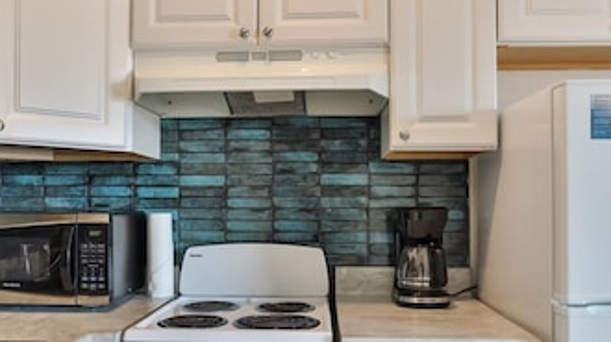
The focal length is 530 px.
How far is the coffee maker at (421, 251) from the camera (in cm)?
175.3
